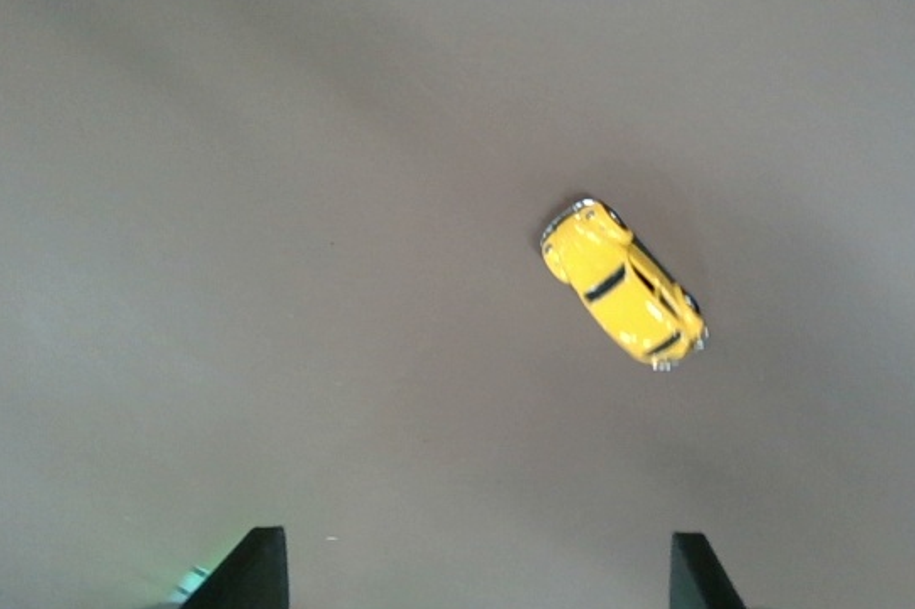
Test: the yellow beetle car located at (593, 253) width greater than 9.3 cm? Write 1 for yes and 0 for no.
0
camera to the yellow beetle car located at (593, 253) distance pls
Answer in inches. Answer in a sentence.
The estimated depth of the yellow beetle car located at (593, 253) from the camera is 13.9 in.
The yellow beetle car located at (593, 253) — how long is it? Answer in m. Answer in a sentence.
A ruler laid along the yellow beetle car located at (593, 253) would read about 0.108 m.
